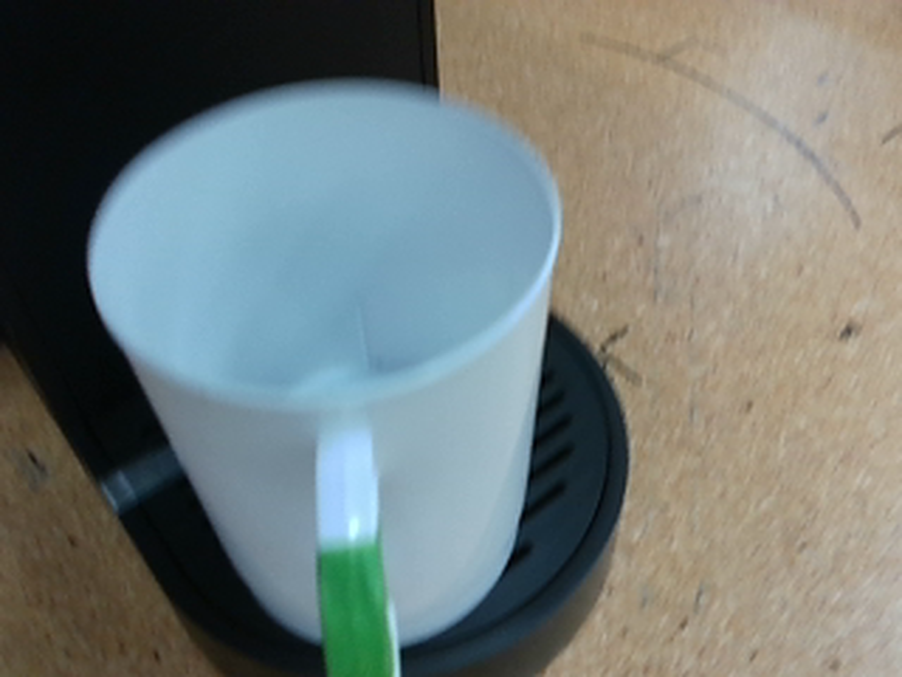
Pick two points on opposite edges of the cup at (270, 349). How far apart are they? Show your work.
Actual size ≈ 6.8 cm
Edge pixels: (108, 328), (536, 385)
Apparent size = sqrt((536 - 108)^2 + (385 - 328)^2) = 432 px
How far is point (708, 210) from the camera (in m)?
0.313
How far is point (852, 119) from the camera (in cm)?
34.9
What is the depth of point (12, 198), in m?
0.170
